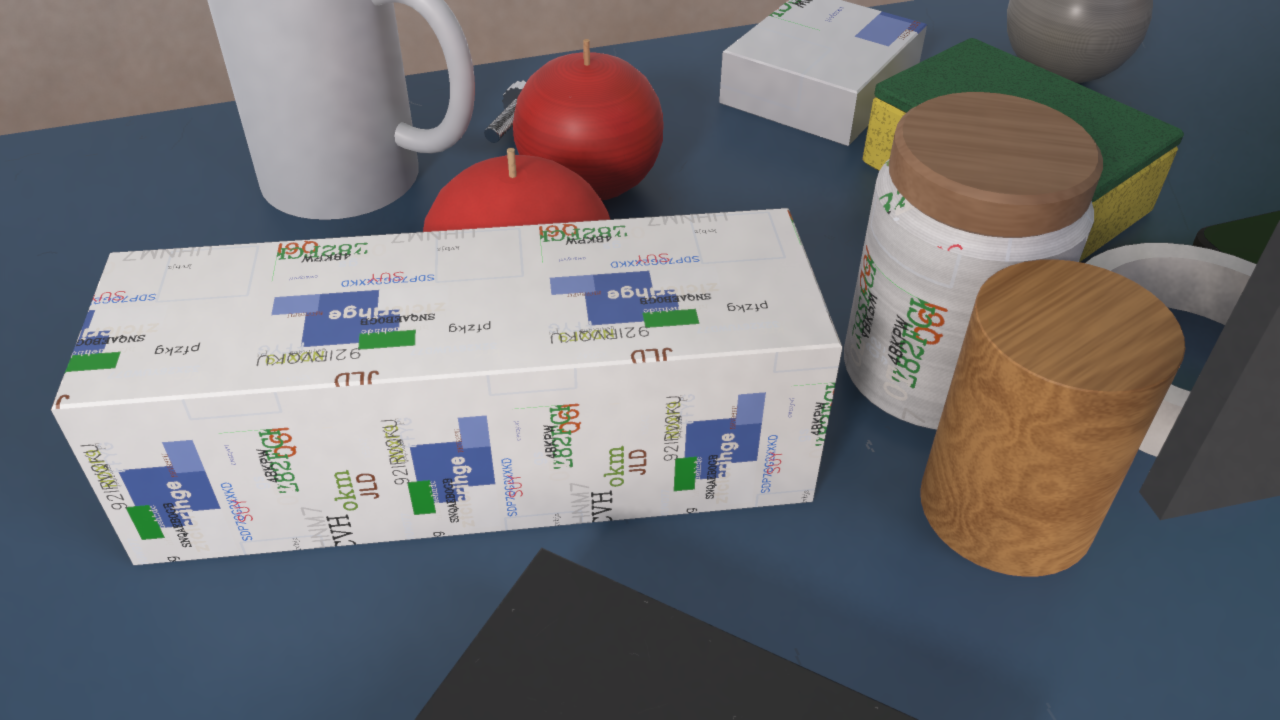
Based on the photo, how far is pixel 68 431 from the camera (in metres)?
0.283

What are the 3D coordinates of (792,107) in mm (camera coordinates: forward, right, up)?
(503, 72, 119)

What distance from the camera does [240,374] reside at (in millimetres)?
286

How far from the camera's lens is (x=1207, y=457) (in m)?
0.214

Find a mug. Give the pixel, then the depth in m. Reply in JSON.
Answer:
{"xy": [335, 99], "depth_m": 0.417}

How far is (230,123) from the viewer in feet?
1.666

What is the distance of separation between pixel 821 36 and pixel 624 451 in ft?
0.944

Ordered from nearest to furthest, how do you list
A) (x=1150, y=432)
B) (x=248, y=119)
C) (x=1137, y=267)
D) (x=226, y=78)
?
1. (x=1150, y=432)
2. (x=1137, y=267)
3. (x=248, y=119)
4. (x=226, y=78)

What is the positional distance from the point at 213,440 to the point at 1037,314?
0.227 meters

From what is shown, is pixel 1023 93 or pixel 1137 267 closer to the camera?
pixel 1137 267

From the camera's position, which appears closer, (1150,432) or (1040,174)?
(1040,174)

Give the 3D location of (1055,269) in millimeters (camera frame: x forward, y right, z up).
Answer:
(306, 119, 26)

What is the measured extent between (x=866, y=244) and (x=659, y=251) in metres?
0.072

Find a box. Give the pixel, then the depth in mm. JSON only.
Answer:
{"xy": [449, 382], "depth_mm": 288}

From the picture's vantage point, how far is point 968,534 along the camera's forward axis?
32.2 centimetres

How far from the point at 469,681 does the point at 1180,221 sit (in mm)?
363

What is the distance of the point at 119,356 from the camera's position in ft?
0.952

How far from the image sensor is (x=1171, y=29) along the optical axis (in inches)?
23.18

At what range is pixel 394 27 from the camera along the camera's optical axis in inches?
16.92
